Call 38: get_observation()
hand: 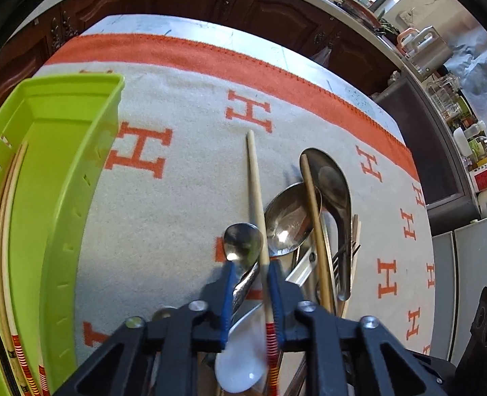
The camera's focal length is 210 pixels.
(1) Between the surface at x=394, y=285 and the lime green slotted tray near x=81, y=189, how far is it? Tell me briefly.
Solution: Straight line: 311mm.
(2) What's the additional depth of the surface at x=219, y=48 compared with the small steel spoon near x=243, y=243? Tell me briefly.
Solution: 88mm behind.
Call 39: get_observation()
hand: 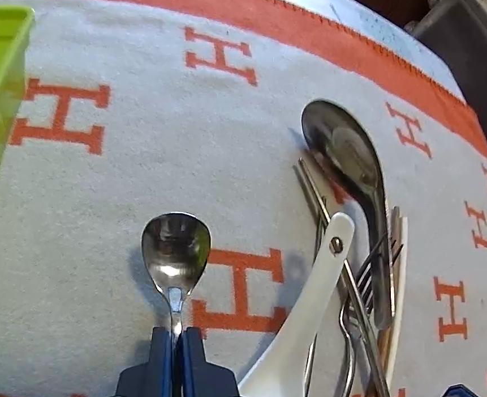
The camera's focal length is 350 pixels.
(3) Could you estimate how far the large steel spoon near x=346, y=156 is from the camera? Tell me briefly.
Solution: It's about 190mm away.
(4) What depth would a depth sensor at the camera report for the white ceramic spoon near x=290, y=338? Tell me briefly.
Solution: 138mm.
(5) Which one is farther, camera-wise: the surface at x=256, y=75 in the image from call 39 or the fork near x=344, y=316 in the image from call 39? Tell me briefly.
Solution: The surface at x=256, y=75 in the image from call 39 is the farther one.
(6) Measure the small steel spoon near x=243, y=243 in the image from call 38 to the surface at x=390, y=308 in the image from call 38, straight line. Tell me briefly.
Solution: Straight line: 203mm.
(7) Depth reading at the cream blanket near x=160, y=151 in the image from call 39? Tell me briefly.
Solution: Roughly 164mm.
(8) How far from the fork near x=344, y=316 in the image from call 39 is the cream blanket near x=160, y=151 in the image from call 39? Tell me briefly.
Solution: Straight line: 125mm.
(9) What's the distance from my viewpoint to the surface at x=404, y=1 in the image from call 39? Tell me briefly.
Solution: About 807mm.
